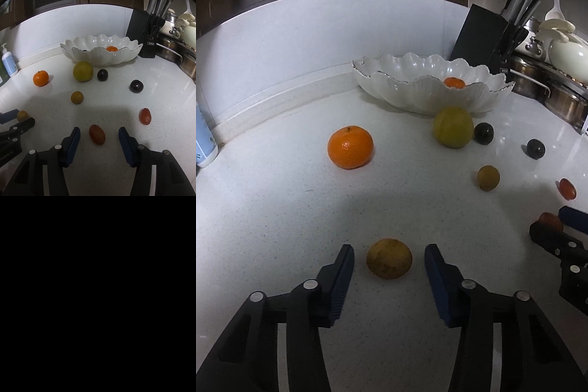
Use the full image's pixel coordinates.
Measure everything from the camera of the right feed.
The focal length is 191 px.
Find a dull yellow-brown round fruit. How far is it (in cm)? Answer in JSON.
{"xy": [389, 258], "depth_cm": 10.7}
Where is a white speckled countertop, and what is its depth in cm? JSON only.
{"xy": [274, 225], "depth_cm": 14.6}
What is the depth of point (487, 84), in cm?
29.4
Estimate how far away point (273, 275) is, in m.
0.117
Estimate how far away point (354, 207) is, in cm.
15.7
